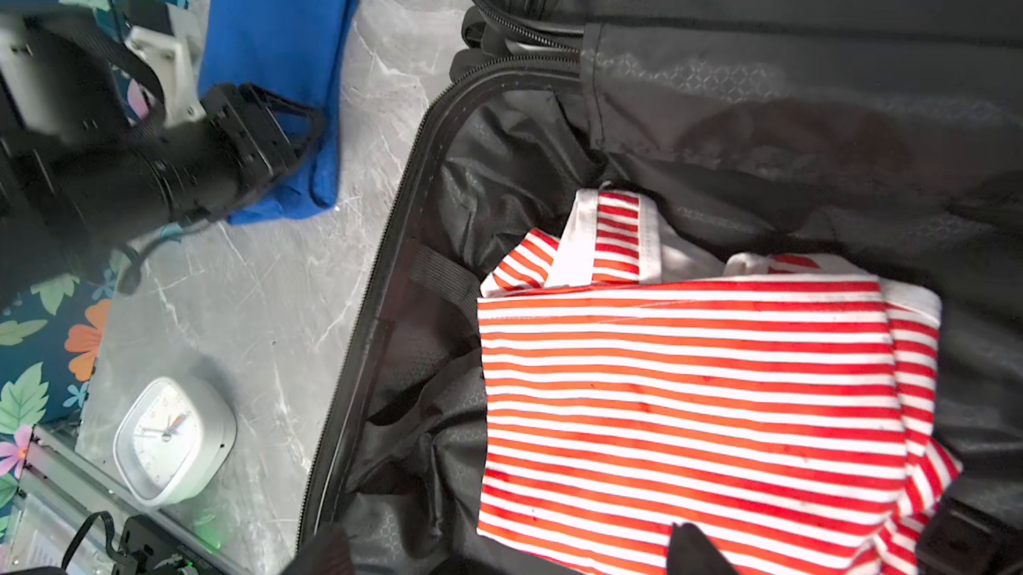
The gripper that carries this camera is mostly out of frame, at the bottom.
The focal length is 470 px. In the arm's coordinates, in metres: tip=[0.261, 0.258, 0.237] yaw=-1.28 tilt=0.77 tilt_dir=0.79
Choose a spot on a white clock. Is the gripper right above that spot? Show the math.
White clock: at (177, 427)
Where the gripper would land: (635, 441)
Error right in the image ≈ -0.403 m
Error up in the image ≈ -0.007 m, ignoring height (the point only appears above the landing spot because of the viewpoint)
Image right, in the arm's axes = (cos(yaw), sin(yaw)) = (cos(-1.28), sin(-1.28)) = (0.287, -0.958)
Image up, in the arm's axes = (-sin(yaw), cos(yaw)) = (0.958, 0.287)
Move = error right · image right + error up · image up = -0.403 · (0.287, -0.958) + (-0.007) · (0.958, 0.287) = (-0.122, 0.384) m
New position = tip + move = (0.261, 0.258) + (-0.122, 0.384) = (0.139, 0.642) m
Distance to move = √((-0.122)² + 0.384²) = 0.403 m
Lined up (within 0.02 m)? 0.403 ≥ 0.02, so no
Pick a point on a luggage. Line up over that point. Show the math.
Luggage: at (768, 96)
Where the gripper would land: (635, 441)
Error right in the image ≈ 0.071 m
Error up in the image ≈ 0.137 m
Image right, in the arm's axes = (cos(yaw), sin(yaw)) = (cos(-1.28), sin(-1.28)) = (0.287, -0.958)
Image up, in the arm's axes = (-sin(yaw), cos(yaw)) = (0.958, 0.287)
Move = error right · image right + error up · image up = 0.071 · (0.287, -0.958) + 0.137 · (0.958, 0.287) = (0.152, -0.029) m
New position = tip + move = (0.261, 0.258) + (0.152, -0.029) = (0.413, 0.229) m
Distance to move = √(0.152² + (-0.029)²) = 0.155 m
Lined up already (within 0.02 m)? 0.155 ≥ 0.02, so no
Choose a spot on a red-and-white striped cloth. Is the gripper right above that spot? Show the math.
Red-and-white striped cloth: at (727, 404)
Where the gripper would land: (635, 441)
Error right in the image ≈ 0.045 m
Error up in the image ≈ 0.019 m
Image right, in the arm's axes = (cos(yaw), sin(yaw)) = (cos(-1.28), sin(-1.28)) = (0.287, -0.958)
Image up, in the arm's axes = (-sin(yaw), cos(yaw)) = (0.958, 0.287)
Move = error right · image right + error up · image up = 0.045 · (0.287, -0.958) + 0.019 · (0.958, 0.287) = (0.031, -0.038) m
New position = tip + move = (0.261, 0.258) + (0.031, -0.038) = (0.292, 0.220) m
Distance to move = √(0.031² + (-0.038)²) = 0.049 m
Lined up (within 0.02 m)? 0.049 ≥ 0.02, so no
